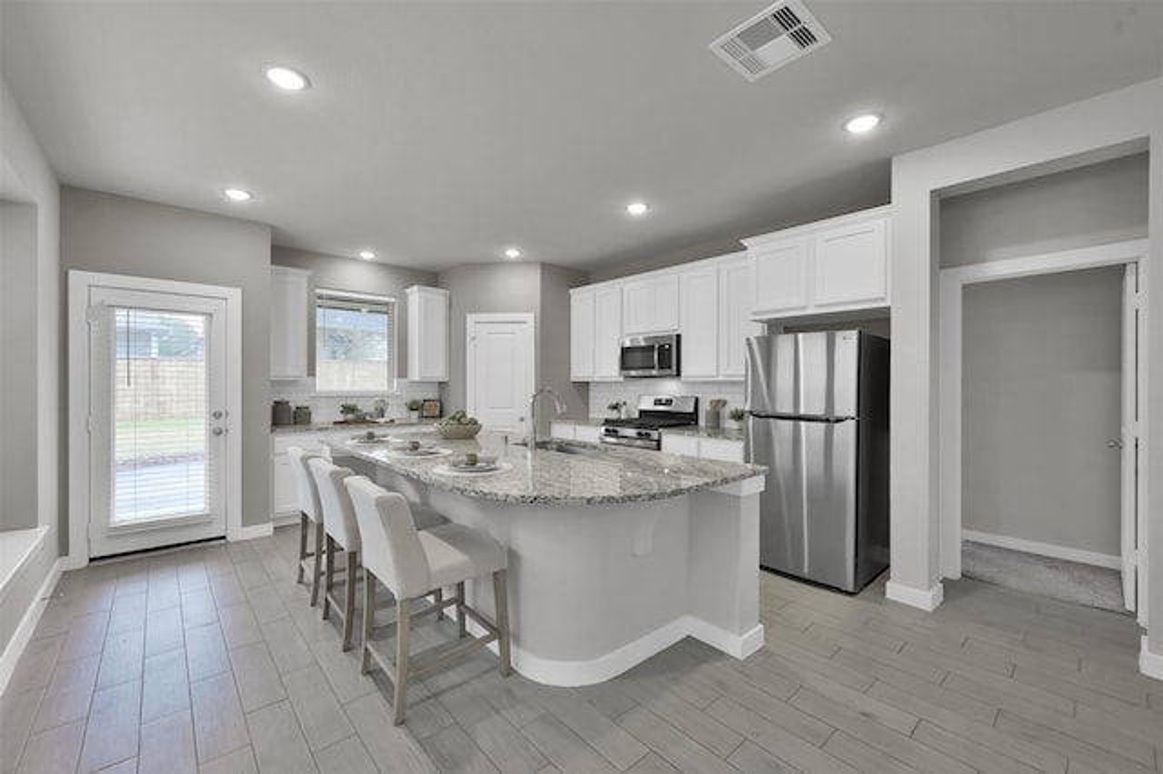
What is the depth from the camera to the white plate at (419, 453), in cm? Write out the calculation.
Edge pixels: (387, 452), (451, 453)
True size parallel to the image plane ≈ 36.7 cm
Size in the image = √((451 - 387)² + (453 - 452)²) = 64 px
Focal length ≈ 520 px
Distance = focal length × true size / size in the image = 520 × 36.7 / 64 = 298.2 cm
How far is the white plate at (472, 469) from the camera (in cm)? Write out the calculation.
Edge pixels: (432, 469), (509, 470)
True size parallel to the image plane ≈ 35.0 cm
Size in the image = √((509 - 432)² + (470 - 469)²) = 77 px
Distance = focal length × true size / size in the image = 520 × 35.0 / 77 = 236.4 cm
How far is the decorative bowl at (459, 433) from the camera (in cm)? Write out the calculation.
Edge pixels: (436, 432), (480, 432)
True size parallel to the image plane ≈ 29.8 cm
Size in the image = 480 - 436 = 44 px
Distance = focal length × true size / size in the image = 520 × 29.8 / 44 = 352.2 cm
